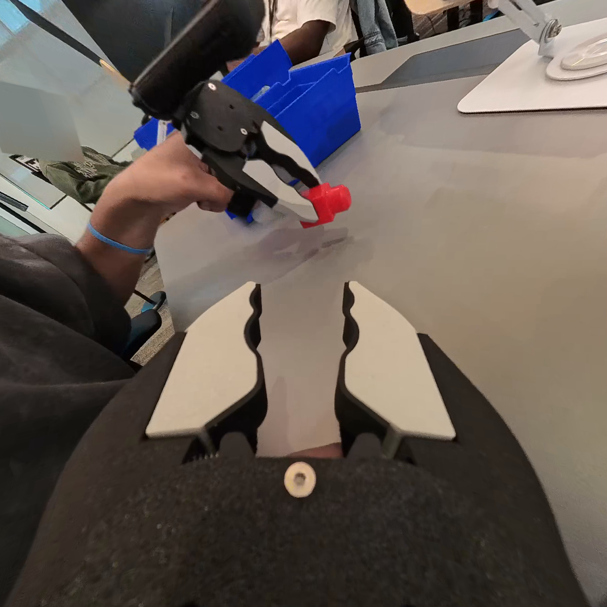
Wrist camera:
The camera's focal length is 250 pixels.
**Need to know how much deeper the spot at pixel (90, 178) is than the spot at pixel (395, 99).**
About 128.2cm.

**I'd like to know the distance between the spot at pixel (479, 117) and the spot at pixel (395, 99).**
About 19.9cm.

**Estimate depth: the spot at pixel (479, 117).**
About 31.6cm.

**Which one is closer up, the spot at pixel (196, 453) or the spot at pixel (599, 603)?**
The spot at pixel (196, 453).

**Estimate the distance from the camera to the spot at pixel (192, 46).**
About 16.2cm.

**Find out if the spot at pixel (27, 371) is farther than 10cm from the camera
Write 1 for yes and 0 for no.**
1

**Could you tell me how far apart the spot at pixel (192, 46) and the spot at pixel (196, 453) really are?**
About 22.8cm.

